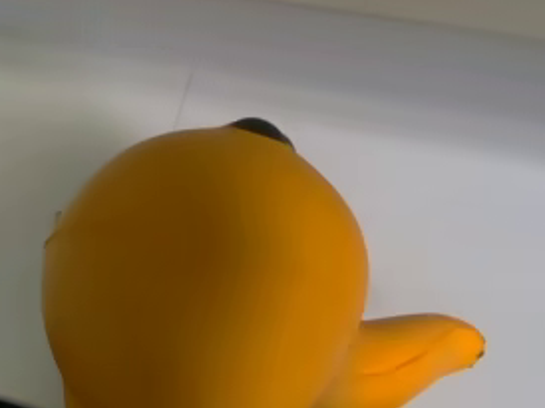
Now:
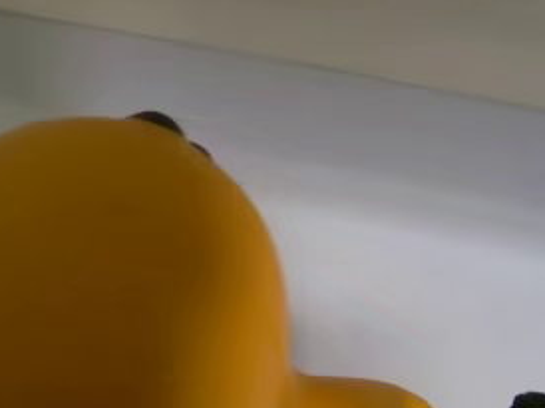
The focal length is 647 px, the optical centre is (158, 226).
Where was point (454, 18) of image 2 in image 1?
out of view
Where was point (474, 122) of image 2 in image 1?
[509, 57]
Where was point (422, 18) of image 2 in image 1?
out of view
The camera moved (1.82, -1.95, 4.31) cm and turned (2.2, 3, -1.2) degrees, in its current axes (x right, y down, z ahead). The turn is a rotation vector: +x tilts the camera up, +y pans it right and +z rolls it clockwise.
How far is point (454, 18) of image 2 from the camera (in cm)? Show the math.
Match in image 1: out of view, so can't triangulate
Depth ≈ 21.9 cm
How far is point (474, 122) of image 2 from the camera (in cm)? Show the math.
Match in image 1: (509, 57)
Lens distortion: small
With the camera's turn undone = (509, 57) rotated by (-2.2, -3, 1.2) degrees = (467, 94)
Disparity in y = 94 - 122 = -28 px
Pixels from centre = 94 - 226 = -132 px
Depth = (focal length × move down - pixels from centre × move ahead) / disparity = (647 × (-1.95) - (-132) × 4.31) / (-28) = (-1261.65 - (-568.92)) / (-28) = -692.73 / (-28) = 24.7 cm
